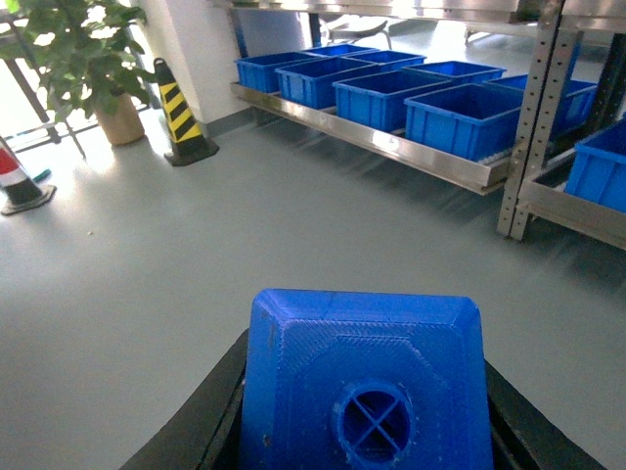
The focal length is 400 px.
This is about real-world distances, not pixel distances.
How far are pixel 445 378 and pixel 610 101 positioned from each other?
2.076 m

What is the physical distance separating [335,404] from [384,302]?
0.020m

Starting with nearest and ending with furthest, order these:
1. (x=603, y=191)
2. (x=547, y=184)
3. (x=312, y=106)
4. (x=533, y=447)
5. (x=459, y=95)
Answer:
1. (x=533, y=447)
2. (x=603, y=191)
3. (x=547, y=184)
4. (x=459, y=95)
5. (x=312, y=106)

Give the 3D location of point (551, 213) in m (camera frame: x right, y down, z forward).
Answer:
(0.735, -0.099, 1.259)

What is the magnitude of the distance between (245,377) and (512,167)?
1.550 metres

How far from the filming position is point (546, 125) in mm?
1267

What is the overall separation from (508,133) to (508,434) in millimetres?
1637

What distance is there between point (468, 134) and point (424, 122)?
0.201m

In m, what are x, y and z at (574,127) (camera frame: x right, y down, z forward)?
(1.165, -0.541, 1.808)

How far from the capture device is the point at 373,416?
0.215 ft

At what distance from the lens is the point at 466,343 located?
0.068 metres

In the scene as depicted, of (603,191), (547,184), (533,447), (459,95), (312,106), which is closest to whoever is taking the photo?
(533,447)

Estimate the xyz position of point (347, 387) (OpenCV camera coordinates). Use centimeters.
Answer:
(0.4, 2.4, 6.6)

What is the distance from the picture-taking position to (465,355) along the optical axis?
0.222ft

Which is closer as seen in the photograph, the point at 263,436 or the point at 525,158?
the point at 263,436

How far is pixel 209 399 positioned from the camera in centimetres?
7.0

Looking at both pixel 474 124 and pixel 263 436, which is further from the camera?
pixel 474 124

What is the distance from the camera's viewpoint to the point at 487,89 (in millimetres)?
1757

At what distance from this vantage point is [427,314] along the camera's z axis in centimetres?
6.9

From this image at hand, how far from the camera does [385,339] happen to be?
6.7 cm

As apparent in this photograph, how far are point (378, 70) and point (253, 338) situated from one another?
2369 mm

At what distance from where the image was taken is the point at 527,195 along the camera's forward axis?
129.5cm

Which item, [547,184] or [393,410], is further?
[547,184]
